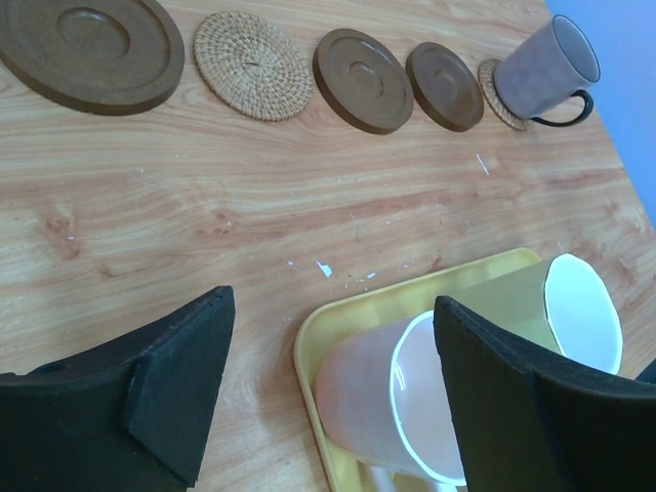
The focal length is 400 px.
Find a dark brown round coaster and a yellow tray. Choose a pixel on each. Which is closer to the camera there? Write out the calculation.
Dark brown round coaster: at (363, 82), depth ≈ 37.8 cm
Yellow tray: at (338, 320), depth ≈ 28.9 cm
Depths: 28.9 < 37.8
Closer: yellow tray
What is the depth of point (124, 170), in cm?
24.8
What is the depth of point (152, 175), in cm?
25.6
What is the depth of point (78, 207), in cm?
22.8
